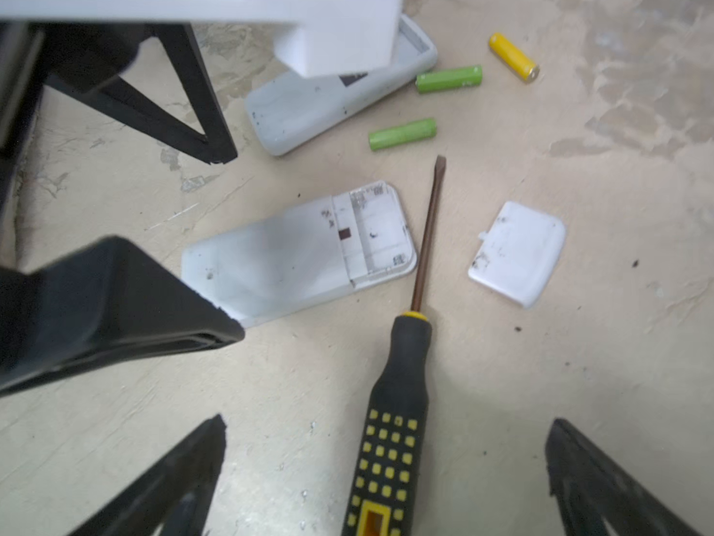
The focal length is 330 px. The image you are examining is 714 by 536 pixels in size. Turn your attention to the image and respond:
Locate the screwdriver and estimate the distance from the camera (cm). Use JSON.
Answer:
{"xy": [396, 402], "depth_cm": 13.3}

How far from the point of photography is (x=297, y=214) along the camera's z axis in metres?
0.187

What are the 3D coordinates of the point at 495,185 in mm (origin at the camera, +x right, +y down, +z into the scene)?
(81, -45, 183)

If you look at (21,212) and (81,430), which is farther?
(21,212)

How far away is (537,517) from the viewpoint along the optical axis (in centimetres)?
12.8

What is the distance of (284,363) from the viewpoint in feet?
0.578

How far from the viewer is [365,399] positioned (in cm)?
16.0

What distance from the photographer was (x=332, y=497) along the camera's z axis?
5.87 inches

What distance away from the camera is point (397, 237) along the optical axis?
17.8 centimetres

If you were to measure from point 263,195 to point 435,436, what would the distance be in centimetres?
16.7

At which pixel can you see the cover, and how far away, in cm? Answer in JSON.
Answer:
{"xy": [517, 251], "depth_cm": 16.0}

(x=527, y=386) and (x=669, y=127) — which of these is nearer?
(x=527, y=386)

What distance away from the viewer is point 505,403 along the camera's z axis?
144 millimetres

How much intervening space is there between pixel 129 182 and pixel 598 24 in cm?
34.9

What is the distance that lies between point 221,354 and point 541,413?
162 millimetres

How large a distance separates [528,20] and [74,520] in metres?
0.386

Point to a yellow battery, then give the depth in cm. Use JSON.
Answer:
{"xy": [513, 56], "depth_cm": 20.2}

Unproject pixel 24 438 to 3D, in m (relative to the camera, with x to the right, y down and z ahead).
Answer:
(-0.178, 0.086, 0.197)

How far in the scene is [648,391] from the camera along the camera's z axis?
132 millimetres

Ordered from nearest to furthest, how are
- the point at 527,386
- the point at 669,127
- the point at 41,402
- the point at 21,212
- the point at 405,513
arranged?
the point at 405,513, the point at 527,386, the point at 669,127, the point at 41,402, the point at 21,212
